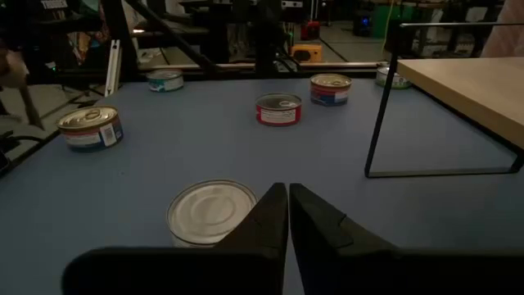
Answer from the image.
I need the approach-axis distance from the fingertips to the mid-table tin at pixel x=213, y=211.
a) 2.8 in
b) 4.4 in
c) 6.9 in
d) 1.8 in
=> b
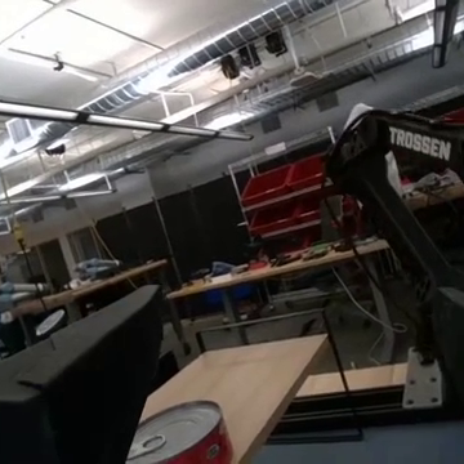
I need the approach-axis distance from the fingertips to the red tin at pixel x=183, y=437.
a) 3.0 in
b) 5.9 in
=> b
